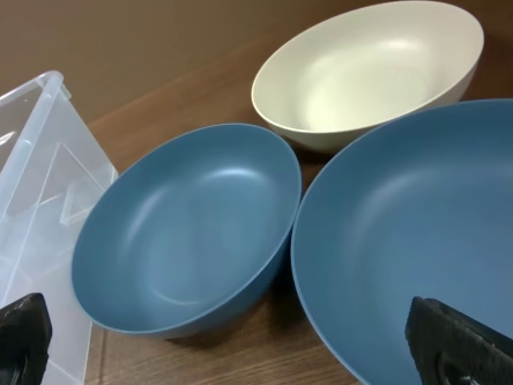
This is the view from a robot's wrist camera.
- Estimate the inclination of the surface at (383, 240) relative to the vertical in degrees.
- around 89 degrees
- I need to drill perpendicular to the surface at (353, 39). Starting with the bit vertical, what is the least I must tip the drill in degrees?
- around 58 degrees
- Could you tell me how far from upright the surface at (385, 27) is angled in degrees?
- around 24 degrees
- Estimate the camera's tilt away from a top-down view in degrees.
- around 48 degrees
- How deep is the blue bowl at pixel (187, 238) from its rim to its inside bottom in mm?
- around 47 millimeters
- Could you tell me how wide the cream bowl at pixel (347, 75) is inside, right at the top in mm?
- around 191 millimeters
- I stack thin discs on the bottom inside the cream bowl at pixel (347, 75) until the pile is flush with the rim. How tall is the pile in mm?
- around 47 millimeters
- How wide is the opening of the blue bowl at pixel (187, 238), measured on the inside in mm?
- around 193 millimeters
